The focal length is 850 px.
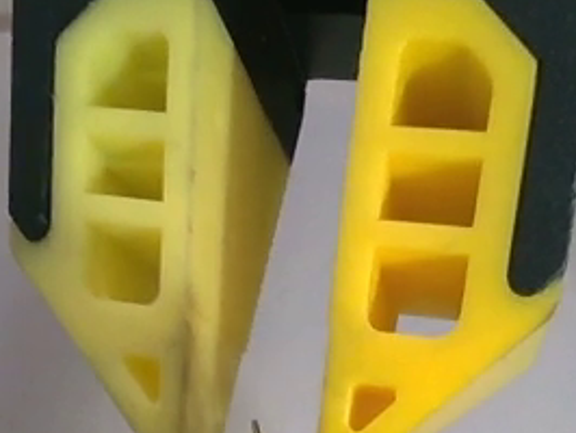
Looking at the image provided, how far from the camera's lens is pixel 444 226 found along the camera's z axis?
3.82 inches

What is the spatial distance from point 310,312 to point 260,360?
0.115 feet

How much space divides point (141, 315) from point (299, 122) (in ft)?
0.213

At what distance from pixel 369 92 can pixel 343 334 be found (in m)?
0.028

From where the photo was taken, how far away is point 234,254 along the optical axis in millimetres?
123

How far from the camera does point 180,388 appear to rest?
105 mm

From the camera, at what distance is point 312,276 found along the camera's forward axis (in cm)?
40.6

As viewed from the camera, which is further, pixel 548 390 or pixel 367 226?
pixel 548 390

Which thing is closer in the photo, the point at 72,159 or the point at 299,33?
the point at 72,159

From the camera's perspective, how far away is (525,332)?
95 millimetres

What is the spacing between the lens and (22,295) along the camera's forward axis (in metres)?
0.416

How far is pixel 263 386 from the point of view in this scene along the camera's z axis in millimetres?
354

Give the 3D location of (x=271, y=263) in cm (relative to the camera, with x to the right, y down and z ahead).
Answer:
(-0.8, 2.3, 41.6)

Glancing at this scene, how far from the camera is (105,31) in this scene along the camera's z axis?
0.106 meters

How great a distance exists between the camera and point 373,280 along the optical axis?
100mm

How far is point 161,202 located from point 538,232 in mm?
45

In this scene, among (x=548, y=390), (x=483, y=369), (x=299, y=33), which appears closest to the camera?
(x=483, y=369)

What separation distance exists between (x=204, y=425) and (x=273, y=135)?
51 mm

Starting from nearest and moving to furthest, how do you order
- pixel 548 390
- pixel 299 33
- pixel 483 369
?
1. pixel 483 369
2. pixel 299 33
3. pixel 548 390

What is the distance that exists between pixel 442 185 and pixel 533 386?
261 mm

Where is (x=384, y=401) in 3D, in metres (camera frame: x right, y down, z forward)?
(0.012, 0.022, 0.101)

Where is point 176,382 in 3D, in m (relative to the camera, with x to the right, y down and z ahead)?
(-0.014, 0.021, 0.105)

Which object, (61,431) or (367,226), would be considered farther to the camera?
(61,431)
